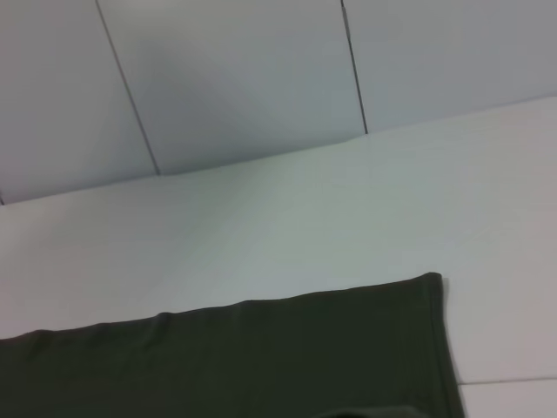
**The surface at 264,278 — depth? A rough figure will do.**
Roughly 53 cm from the viewpoint.

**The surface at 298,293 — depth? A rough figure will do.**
Roughly 48 cm from the viewpoint.

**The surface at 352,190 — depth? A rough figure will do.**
Roughly 68 cm from the viewpoint.

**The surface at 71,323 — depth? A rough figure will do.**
Roughly 54 cm from the viewpoint.

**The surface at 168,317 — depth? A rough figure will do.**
Roughly 50 cm from the viewpoint.

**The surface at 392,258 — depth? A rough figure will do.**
Roughly 50 cm from the viewpoint.

